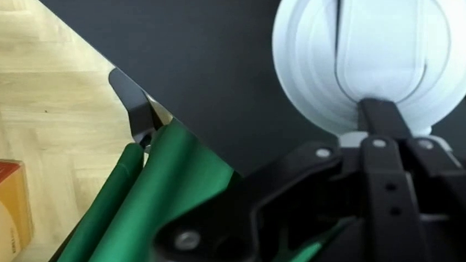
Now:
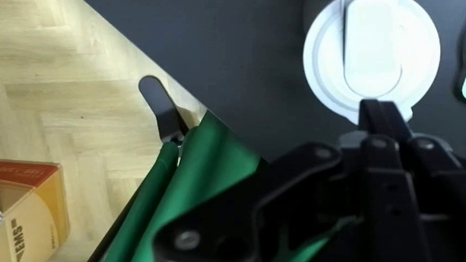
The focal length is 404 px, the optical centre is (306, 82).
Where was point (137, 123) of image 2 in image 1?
[107, 118]
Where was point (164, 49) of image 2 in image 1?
[110, 35]
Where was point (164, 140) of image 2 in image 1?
[136, 137]
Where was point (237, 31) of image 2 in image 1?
[202, 14]
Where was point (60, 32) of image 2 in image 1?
[20, 17]
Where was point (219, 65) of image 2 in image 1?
[180, 55]
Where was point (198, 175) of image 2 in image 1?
[163, 183]
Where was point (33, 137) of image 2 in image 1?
out of view
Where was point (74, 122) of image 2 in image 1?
[37, 116]
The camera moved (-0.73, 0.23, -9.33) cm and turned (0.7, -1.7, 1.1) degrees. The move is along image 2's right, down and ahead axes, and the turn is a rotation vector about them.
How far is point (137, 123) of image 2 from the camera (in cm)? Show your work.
In image 1: (107, 118)
Lens distortion: small
Corrected for the turn = (107, 118) rotated by (-0.7, 1.7, -1.1) degrees = (122, 126)
Shift in x = 122 - 137 = -15 px
Pixels from centre = 122 - 306 = -184 px
Depth = (focal length * move right - pixels from centre * move ahead) / shift = (404 * (-0.73) - (-184) * (-9.33)) / (-15) = (-294.92 - 1716.72) / (-15) = -2011.64 / (-15) = 134.1 cm
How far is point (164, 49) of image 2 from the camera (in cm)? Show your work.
In image 1: (110, 35)
Lens distortion: small
Corrected for the turn = (110, 35) rotated by (-0.7, 1.7, -1.1) degrees = (124, 44)
Shift in x = 124 - 164 = -40 px
Pixels from centre = 124 - 306 = -182 px
Depth = (focal length * move right - pixels from centre * move ahead) / shift = (404 * (-0.73) - (-182) * (-9.33)) / (-40) = (-294.92 - 1698.06) / (-40) = -1992.98 / (-40) = 49.8 cm
